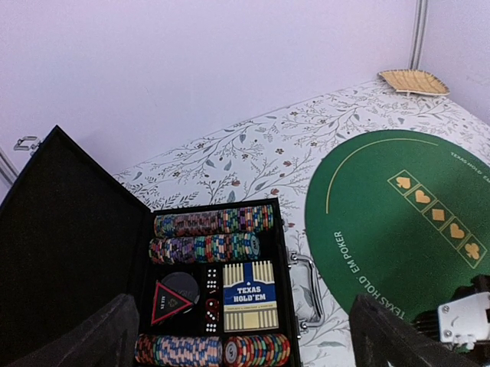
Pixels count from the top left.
L/R of the black triangular marker w.r.t. gripper - Left.
L/R of the black case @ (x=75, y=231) w.r.t. gripper - Left.
L/R of the flowery cloth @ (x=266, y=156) w.r.t. gripper - Right.
the flowery cloth ahead of fingertips along the tool axis - 42.4 cm.
gripper approach distance the black triangular marker - 14.5 cm.
forward TCP travel left to the black case - 15.5 cm.
